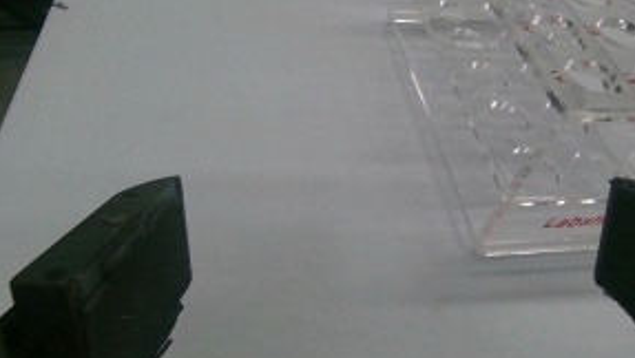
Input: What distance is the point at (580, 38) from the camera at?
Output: 14.8 centimetres
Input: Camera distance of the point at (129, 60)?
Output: 22.6 centimetres
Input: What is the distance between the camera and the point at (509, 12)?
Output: 15.5 centimetres
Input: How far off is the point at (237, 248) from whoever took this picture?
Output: 16.7 centimetres
